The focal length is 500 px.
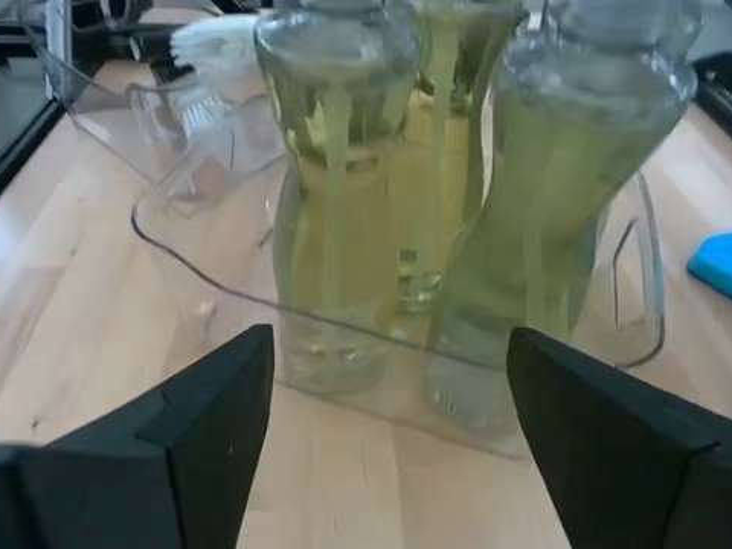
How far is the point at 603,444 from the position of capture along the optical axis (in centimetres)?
7.5

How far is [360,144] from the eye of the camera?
7.50 inches

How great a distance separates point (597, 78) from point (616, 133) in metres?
0.02

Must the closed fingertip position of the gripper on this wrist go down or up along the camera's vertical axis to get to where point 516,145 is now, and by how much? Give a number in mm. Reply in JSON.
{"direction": "up", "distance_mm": 64}

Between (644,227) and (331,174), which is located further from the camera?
(644,227)

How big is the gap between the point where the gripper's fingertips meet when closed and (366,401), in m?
0.19

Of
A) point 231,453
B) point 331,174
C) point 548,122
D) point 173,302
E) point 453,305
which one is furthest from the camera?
point 173,302

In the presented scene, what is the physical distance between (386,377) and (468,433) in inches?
2.19

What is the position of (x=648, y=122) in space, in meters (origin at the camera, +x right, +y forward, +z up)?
(0.087, 0.157, 0.047)

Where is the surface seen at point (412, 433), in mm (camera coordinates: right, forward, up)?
(26, 280, -89)

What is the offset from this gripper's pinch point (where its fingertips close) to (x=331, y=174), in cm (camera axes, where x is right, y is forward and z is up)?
(-2.0, 8.5, 5.8)

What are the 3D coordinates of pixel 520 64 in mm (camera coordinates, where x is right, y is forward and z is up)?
(51, 165, 69)

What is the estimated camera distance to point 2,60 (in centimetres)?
58.9

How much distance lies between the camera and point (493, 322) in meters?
0.23

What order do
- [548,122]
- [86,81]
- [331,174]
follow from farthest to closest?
[86,81] → [331,174] → [548,122]

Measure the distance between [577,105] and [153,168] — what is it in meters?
0.39

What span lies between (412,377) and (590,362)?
17.3 centimetres

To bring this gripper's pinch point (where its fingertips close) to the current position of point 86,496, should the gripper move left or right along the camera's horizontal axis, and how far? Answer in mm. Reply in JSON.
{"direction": "left", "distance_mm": 30}

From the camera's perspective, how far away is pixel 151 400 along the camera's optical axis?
0.230 feet

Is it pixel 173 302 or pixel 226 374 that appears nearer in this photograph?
pixel 226 374

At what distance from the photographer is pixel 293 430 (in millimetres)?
277

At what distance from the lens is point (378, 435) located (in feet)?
0.91

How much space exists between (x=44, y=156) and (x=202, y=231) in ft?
0.65

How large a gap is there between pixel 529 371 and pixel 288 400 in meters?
0.21

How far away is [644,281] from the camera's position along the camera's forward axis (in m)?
0.38

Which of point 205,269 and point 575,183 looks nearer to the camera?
point 575,183

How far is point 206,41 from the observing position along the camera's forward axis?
0.37 meters
